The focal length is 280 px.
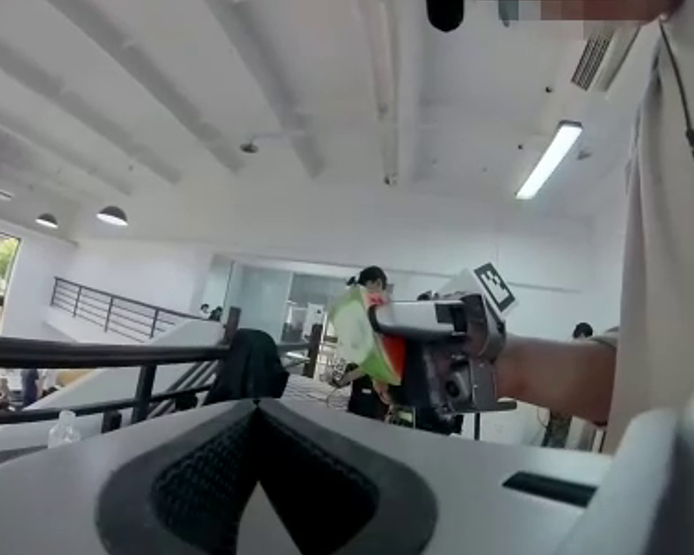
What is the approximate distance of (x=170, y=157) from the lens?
408.8 centimetres

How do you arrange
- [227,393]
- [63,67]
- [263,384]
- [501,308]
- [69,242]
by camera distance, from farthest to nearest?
[69,242] → [63,67] → [263,384] → [227,393] → [501,308]

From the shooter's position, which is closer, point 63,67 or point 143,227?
point 63,67

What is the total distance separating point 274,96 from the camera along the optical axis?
266.2cm

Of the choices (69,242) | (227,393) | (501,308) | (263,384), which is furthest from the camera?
(69,242)

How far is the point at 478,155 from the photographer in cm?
337.2

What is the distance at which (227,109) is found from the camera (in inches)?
121.80

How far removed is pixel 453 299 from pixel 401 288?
17.162 ft

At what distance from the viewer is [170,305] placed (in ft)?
14.433

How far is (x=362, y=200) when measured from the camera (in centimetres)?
428.0

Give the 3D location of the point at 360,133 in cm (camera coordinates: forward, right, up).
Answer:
(341.0, 24.8, 181.4)

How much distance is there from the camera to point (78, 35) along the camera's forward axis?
1469mm

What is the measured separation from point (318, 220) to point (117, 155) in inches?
151.68

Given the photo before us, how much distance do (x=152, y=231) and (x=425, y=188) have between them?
16.589ft

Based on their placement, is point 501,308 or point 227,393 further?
point 227,393

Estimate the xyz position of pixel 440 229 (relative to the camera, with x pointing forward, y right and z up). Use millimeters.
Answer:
(4021, 1314, 652)

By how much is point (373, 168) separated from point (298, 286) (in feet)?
9.265

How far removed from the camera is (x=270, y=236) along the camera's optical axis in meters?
4.362

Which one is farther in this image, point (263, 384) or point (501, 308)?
point (263, 384)

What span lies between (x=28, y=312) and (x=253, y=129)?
6706 millimetres

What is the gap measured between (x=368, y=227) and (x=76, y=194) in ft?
21.111

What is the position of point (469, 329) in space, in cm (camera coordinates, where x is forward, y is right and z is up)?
(27.2, 11.7, -4.8)

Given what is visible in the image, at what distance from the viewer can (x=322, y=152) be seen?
3.881 m
